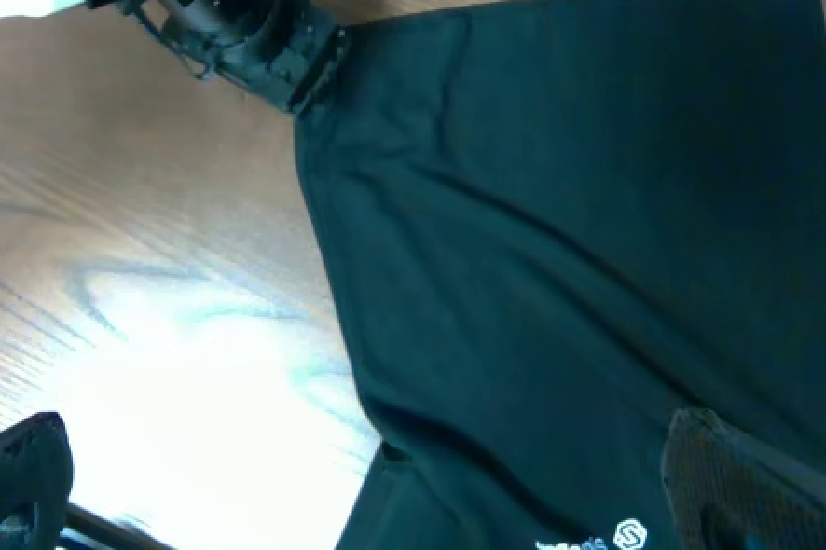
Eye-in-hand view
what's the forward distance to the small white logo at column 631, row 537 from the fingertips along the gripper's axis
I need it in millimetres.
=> Approximately 240 mm
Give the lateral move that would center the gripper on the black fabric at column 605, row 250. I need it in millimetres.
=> 186 mm to the right
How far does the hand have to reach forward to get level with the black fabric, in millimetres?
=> Approximately 350 mm
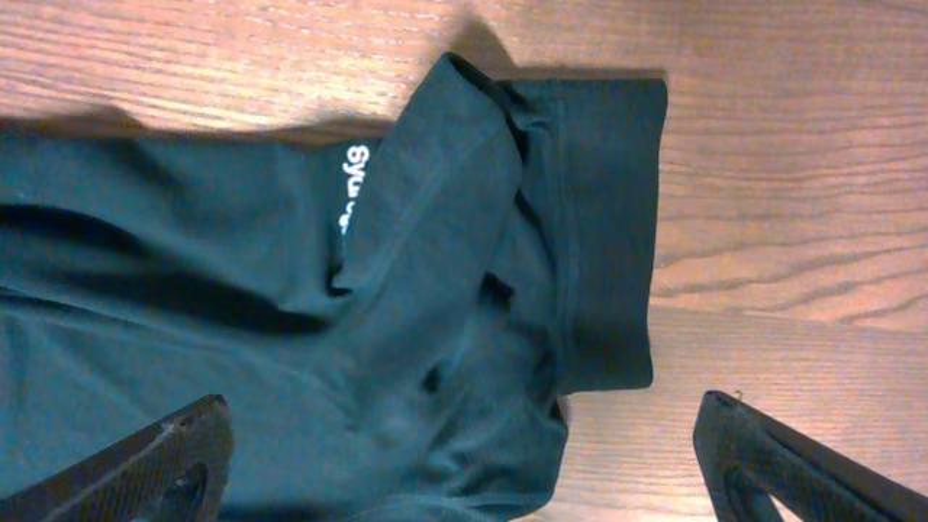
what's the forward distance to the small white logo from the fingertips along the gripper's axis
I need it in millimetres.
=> Approximately 188 mm
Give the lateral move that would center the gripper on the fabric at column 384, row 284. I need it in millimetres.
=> 48 mm to the left
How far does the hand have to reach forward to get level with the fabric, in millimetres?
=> Approximately 190 mm
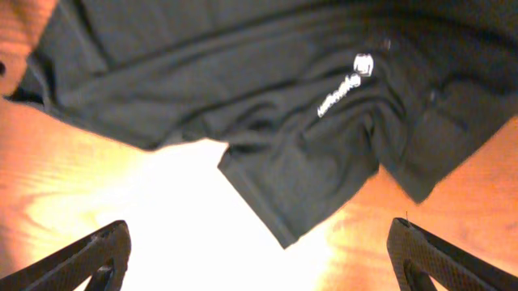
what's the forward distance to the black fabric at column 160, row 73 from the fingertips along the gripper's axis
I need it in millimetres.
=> Approximately 269 mm
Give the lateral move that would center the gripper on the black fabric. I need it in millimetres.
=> 124 mm to the left
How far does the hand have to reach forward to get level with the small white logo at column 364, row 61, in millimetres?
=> Approximately 252 mm
